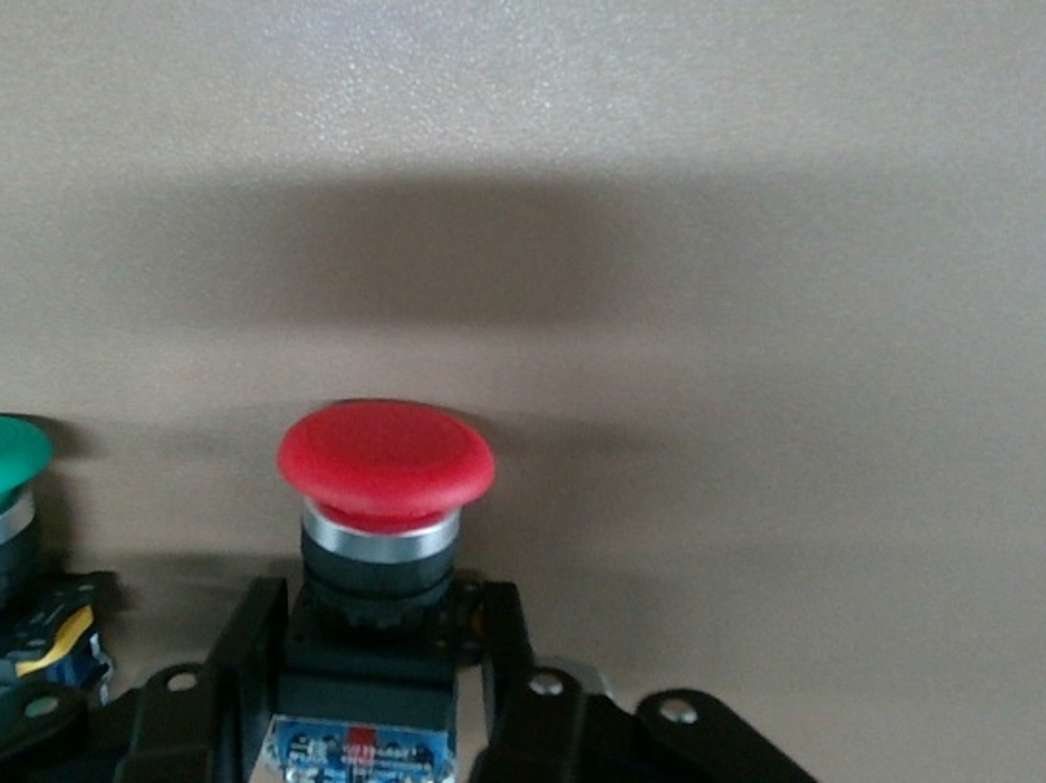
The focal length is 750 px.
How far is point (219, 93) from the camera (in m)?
0.14
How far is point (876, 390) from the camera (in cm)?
14.4
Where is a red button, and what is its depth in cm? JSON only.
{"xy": [386, 467], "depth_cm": 13.1}
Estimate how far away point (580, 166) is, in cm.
13.8
